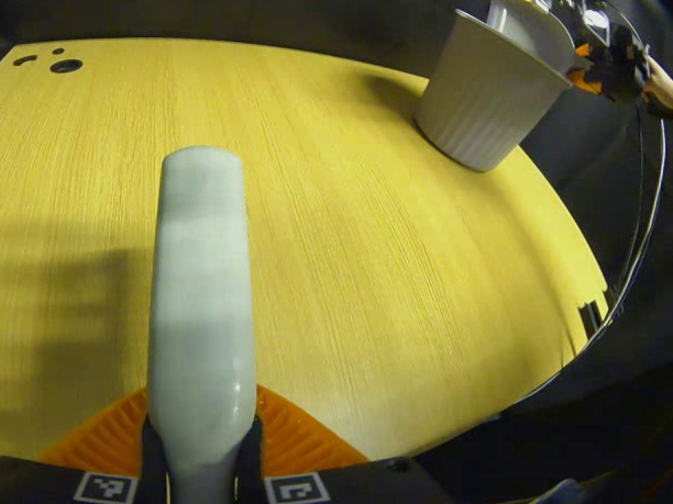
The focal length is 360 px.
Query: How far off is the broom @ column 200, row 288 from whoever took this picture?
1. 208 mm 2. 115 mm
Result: 2
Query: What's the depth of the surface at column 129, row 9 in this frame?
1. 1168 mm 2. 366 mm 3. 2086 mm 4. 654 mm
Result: 2
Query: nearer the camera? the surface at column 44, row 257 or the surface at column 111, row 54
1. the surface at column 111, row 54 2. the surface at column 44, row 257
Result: 2
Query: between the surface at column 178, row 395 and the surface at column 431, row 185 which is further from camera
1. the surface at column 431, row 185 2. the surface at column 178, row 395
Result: 1
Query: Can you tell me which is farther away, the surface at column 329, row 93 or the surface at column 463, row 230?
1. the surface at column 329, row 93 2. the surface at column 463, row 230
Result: 1
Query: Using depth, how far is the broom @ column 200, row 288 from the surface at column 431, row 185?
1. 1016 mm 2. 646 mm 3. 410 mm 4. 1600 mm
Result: 3
